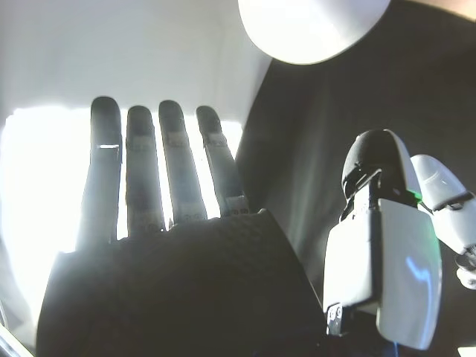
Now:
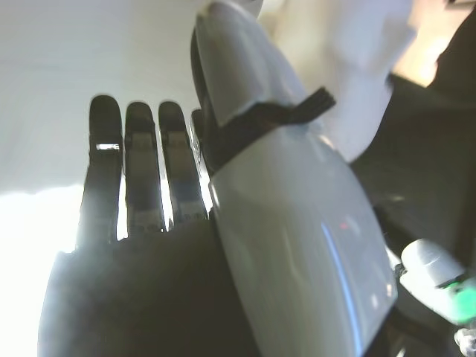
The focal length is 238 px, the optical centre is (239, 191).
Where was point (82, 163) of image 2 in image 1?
[120, 89]
